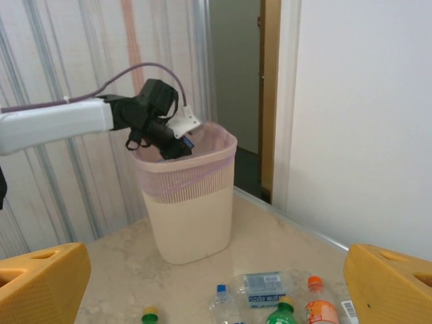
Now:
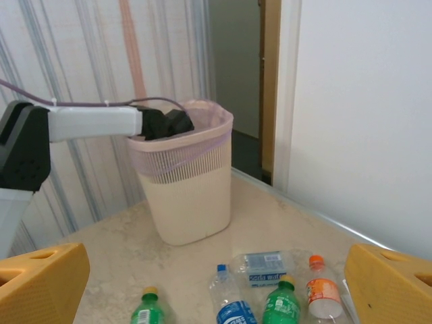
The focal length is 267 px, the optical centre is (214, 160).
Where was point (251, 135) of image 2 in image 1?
[250, 150]
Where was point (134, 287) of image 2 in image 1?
[134, 307]
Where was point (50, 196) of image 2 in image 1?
[52, 212]
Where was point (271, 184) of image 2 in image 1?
[270, 203]
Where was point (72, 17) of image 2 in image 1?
[81, 42]
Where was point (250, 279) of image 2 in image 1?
[250, 300]
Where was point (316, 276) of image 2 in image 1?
[315, 298]
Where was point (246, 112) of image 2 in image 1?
[245, 128]
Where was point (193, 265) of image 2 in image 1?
[193, 285]
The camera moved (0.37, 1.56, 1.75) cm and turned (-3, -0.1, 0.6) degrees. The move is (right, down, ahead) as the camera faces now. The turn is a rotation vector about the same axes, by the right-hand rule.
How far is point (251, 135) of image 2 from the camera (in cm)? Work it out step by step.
In image 1: (250, 150)
Lens distortion: small
Without the rotation = (250, 150) rotated by (3, 0.1, -0.6) degrees = (250, 136)
Disparity in x = 250 - 251 = -1 px, too small to triangulate
Depth by eye ≈ 313.8 cm
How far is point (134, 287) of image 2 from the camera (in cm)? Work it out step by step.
In image 1: (134, 307)
Lens distortion: small
Without the rotation = (134, 307) rotated by (3, 0.1, -0.6) degrees = (138, 290)
Disparity in x = 138 - 134 = 4 px, too small to triangulate
Depth by eye ≈ 57.7 cm
